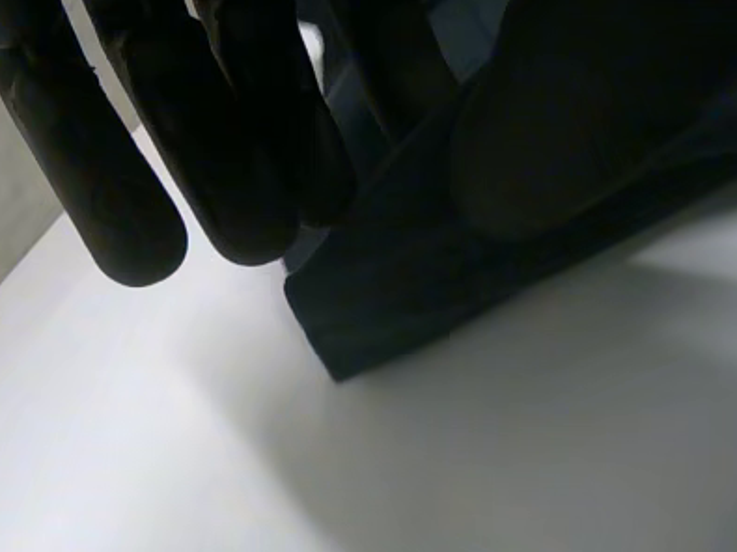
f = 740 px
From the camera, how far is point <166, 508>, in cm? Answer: ~18.9 cm
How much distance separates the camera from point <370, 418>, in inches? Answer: ~6.5 in
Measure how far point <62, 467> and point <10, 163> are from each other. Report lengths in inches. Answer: ~12.5 in
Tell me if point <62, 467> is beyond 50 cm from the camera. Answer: No
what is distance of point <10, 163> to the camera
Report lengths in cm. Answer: ~49.0 cm
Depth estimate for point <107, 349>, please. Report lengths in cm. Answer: ~28.5 cm
